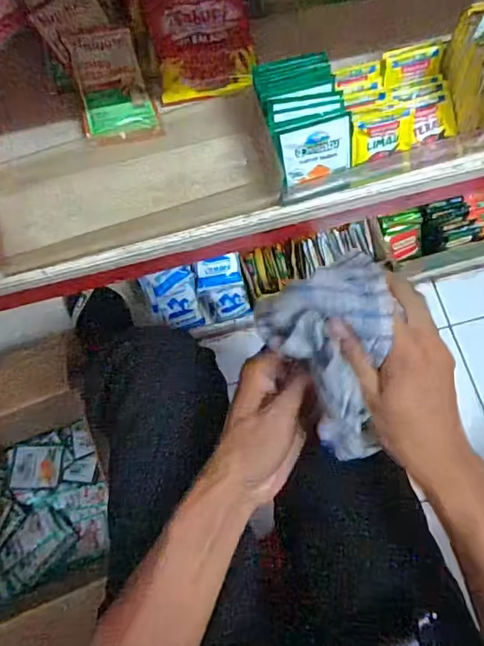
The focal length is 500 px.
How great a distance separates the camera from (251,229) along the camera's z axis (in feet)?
1.770

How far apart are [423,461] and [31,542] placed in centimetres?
73.2

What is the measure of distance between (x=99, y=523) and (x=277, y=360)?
644 mm

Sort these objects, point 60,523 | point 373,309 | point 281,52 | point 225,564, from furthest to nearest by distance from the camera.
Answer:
1. point 60,523
2. point 281,52
3. point 225,564
4. point 373,309

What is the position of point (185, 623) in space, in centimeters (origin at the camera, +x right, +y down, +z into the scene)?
(-4.0, 21.3, 36.6)

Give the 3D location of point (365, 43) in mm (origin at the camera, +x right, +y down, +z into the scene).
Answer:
(162, -364, 628)

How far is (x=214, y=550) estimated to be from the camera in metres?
0.370

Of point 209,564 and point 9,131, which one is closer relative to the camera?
point 209,564

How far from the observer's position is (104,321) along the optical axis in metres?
0.894

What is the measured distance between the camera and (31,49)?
1.847 ft

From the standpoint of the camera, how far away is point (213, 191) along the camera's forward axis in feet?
1.792

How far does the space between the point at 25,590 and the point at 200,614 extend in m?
0.581

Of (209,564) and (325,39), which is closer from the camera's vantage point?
(209,564)

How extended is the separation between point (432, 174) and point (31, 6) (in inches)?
19.36

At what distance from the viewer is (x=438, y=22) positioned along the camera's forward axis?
636 millimetres

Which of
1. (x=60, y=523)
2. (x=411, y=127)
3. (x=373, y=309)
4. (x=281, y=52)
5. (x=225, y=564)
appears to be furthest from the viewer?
(x=60, y=523)

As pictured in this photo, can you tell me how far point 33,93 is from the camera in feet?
1.884

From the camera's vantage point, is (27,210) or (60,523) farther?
(60,523)

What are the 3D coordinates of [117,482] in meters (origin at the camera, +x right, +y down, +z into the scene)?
(-0.223, 0.284, 0.903)

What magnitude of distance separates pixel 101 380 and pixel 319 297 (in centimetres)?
66.6

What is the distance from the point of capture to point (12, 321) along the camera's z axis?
95.0cm

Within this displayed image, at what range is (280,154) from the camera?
0.489 meters

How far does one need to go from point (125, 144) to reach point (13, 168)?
12.7 cm
